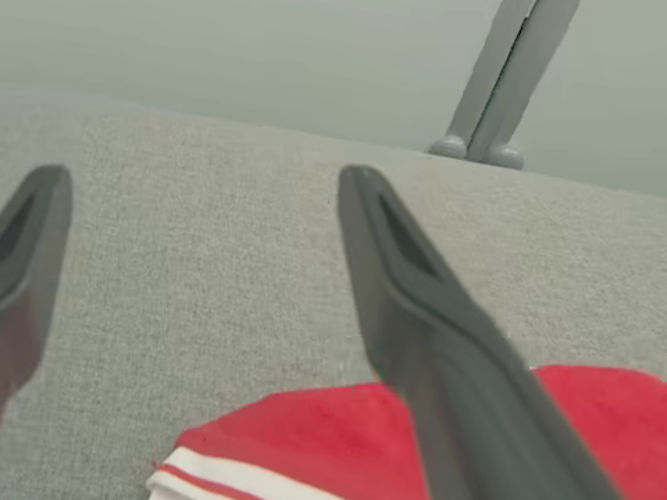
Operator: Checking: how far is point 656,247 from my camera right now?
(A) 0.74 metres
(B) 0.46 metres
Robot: (B)
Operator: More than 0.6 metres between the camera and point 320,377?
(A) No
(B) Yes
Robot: (A)
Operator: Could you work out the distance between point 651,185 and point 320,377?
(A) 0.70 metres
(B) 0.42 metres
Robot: (A)
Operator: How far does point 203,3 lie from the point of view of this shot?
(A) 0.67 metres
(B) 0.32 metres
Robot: (A)
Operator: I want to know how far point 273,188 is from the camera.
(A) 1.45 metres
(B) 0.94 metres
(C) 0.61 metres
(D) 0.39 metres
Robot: (D)
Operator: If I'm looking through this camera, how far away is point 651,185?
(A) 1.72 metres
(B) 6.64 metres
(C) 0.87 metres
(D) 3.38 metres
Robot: (C)
